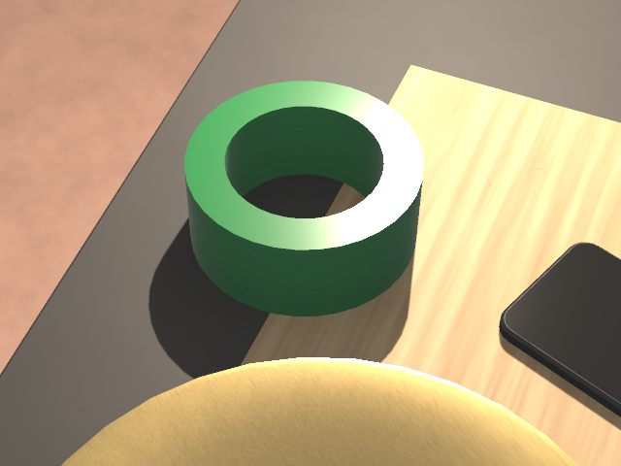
Measured from the camera, the spot at pixel column 164, row 356 is 23.2 inches away.
Measured from the camera, the spot at pixel column 240, row 263 is 23.2 inches away.
Measured from the camera, the spot at pixel column 179, row 159 is 26.6 inches away.
Measured from the camera, the spot at pixel column 121, row 433 is 21.4 inches away.
Measured from the camera, the spot at pixel column 81, row 353 is 23.3 inches away.
Measured from the camera, the spot at pixel column 349, row 386 is 22.1 inches away.
From where the picture was taken, the spot at pixel column 404, row 227 is about 23.4 inches away.
The direct distance between the spot at pixel column 240, row 263 and the spot at pixel column 164, row 356 works out to 2.2 inches.
